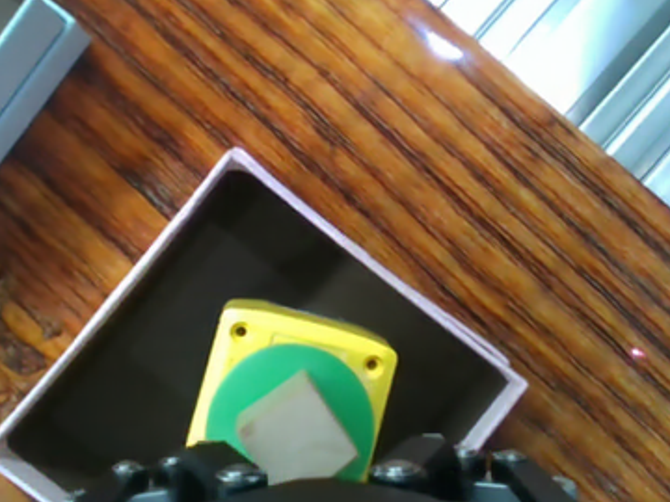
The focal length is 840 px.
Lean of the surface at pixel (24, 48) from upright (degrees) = 1
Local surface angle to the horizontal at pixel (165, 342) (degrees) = 2
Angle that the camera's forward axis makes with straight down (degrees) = 2
